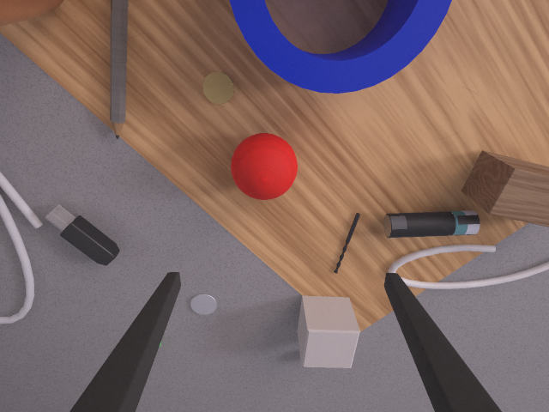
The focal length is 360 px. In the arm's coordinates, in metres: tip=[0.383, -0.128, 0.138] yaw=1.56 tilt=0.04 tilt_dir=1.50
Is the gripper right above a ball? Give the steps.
Ball: at (263, 166)
Where the gripper would land: (273, 172)
Offset right in the picture: about -0.005 m
Offset up in the picture: about 0.003 m
Picture right, in the arm's axes = (cos(yaw), sin(yaw)) = (cos(1.56), sin(1.56)) = (0.011, 1.000)
Picture up, in the arm's axes = (-sin(yaw), cos(yaw)) = (-1.000, 0.011)
Move = offset right * picture right + offset up * picture up = -0.005 * (0.011, 1.000) + 0.003 * (-1.000, 0.011) = (-0.003, -0.005) m
Target = tip + move = (0.383, -0.128) + (-0.003, -0.005) = (0.380, -0.133) m
Length of the move = sqrt((-0.003)^2 + (-0.005)^2) = 0.006 m
Lined up (within 0.02 m)? 0.006 < 0.02, so yes
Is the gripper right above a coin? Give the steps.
Coin: at (218, 87)
Where the gripper would land: (273, 172)
Offset right in the picture: about -0.033 m
Offset up in the picture: about 0.042 m
Picture right, in the arm's axes = (cos(yaw), sin(yaw)) = (cos(1.56), sin(1.56)) = (0.011, 1.000)
Picture up, in the arm's axes = (-sin(yaw), cos(yaw)) = (-1.000, 0.011)
Move = offset right * picture right + offset up * picture up = -0.033 * (0.011, 1.000) + 0.042 * (-1.000, 0.011) = (-0.042, -0.033) m
Target = tip + move = (0.383, -0.128) + (-0.042, -0.033) = (0.341, -0.161) m
Length of the move = sqrt((-0.042)^2 + (-0.033)^2) = 0.053 m
Lined up (within 0.02 m)? 0.053 >= 0.02, so no
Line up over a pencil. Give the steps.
Pencil: at (118, 63)
Where the gripper would land: (273, 172)
Offset right in the picture: about -0.091 m
Offset up in the picture: about 0.057 m
Picture right, in the arm's axes = (cos(yaw), sin(yaw)) = (cos(1.56), sin(1.56)) = (0.011, 1.000)
Picture up, in the arm's axes = (-sin(yaw), cos(yaw)) = (-1.000, 0.011)
Move = offset right * picture right + offset up * picture up = -0.091 * (0.011, 1.000) + 0.057 * (-1.000, 0.011) = (-0.058, -0.090) m
Target = tip + move = (0.383, -0.128) + (-0.058, -0.090) = (0.325, -0.218) m
Length of the move = sqrt((-0.058)^2 + (-0.090)^2) = 0.107 m
Lined up before moving (within 0.02 m)? 0.107 >= 0.02, so no
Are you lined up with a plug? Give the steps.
Plug: at (83, 235)
Where the gripper would land: (273, 172)
Offset right in the picture: about -0.134 m
Offset up in the picture: about -0.057 m
Picture right, in the arm's axes = (cos(yaw), sin(yaw)) = (cos(1.56), sin(1.56)) = (0.011, 1.000)
Picture up, in the arm's axes = (-sin(yaw), cos(yaw)) = (-1.000, 0.011)
Move = offset right * picture right + offset up * picture up = -0.134 * (0.011, 1.000) + (-0.057) * (-1.000, 0.011) = (0.056, -0.135) m
Target = tip + move = (0.383, -0.128) + (0.056, -0.135) = (0.439, -0.263) m
Length of the move = sqrt(0.056^2 + (-0.135)^2) = 0.146 m
Lined up (within 0.02 m)? 0.146 >= 0.02, so no
